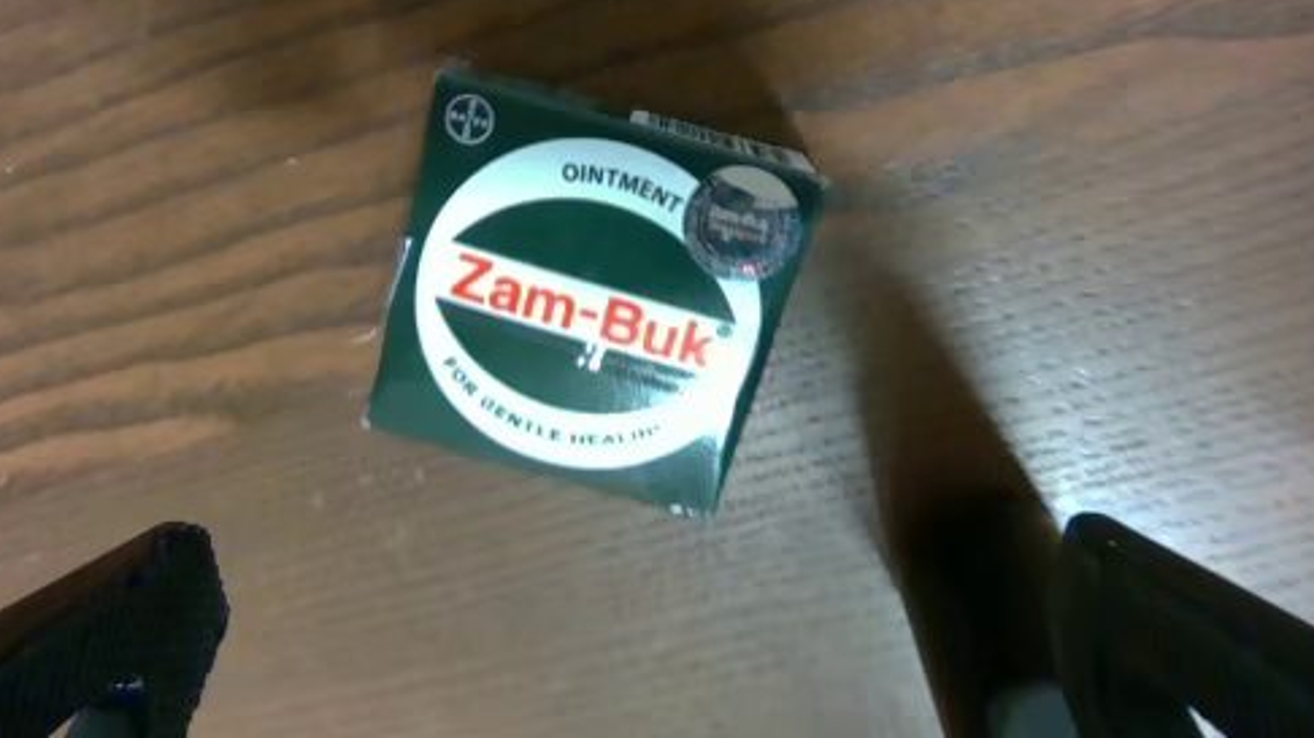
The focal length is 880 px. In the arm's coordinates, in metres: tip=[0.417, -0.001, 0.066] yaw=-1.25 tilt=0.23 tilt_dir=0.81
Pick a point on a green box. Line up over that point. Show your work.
Green box: pixel (612, 225)
Where the gripper would land: (642, 385)
Gap right in the picture ≈ -0.006 m
Gap up in the picture ≈ 0.026 m
Picture right, in the arm's axes = (cos(yaw), sin(yaw)) = (cos(-1.25), sin(-1.25)) = (0.315, -0.949)
Picture up, in the arm's axes = (-sin(yaw), cos(yaw)) = (0.949, 0.315)
Move = gap right × picture right + gap up × picture up = -0.006 × (0.315, -0.949) + 0.026 × (0.949, 0.315) = (0.023, 0.014) m
Target = tip + move = (0.417, -0.001) + (0.023, 0.014) = (0.440, 0.013) m
Length of the move = √(0.023² + 0.014²) = 0.027 m
Lined up before the move (within 0.02 m)? 0.027 ≥ 0.02, so no
